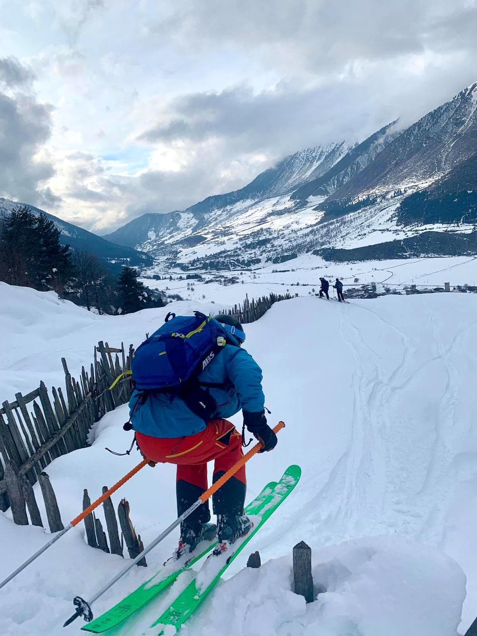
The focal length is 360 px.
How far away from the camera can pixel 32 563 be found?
8.93ft

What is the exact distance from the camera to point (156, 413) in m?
2.45

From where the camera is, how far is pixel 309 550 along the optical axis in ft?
6.61

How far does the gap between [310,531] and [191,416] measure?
2.19 meters

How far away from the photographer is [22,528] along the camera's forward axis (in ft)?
10.2

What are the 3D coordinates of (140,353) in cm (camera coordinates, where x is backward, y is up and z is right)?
(-242, -24, -66)

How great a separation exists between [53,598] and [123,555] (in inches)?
24.4

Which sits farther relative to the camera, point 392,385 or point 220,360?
point 392,385

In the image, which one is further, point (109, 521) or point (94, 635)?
point (109, 521)

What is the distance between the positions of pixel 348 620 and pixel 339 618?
5cm

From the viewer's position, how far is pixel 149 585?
252 cm

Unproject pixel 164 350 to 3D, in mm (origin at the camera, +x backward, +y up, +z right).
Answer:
(-2350, -212, -480)

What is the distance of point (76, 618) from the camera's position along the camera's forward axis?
2.31 meters

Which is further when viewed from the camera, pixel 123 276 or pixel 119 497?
pixel 123 276

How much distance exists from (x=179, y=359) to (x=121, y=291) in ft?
101

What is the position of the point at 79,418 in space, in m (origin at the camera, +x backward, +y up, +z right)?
(-5.85, -1.62, -2.56)

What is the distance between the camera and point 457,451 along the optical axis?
500 cm

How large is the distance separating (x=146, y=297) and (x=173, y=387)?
105 feet

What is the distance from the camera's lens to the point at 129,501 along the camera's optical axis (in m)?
4.00

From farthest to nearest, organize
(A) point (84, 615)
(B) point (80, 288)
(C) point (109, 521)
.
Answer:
(B) point (80, 288) > (C) point (109, 521) > (A) point (84, 615)

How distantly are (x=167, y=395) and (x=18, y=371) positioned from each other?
27.5 ft

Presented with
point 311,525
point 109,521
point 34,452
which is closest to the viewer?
point 109,521

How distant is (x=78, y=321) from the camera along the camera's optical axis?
15586 mm
